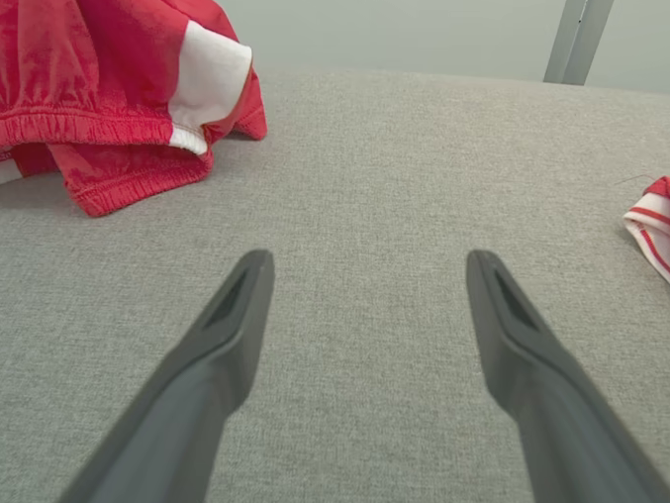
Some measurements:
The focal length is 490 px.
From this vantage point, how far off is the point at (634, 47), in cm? That's 74.9 cm.
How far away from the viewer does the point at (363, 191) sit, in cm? Roughly 30.1 cm from the viewpoint.
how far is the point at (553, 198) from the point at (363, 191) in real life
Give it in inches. About 4.8 in apart.
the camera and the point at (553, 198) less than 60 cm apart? yes
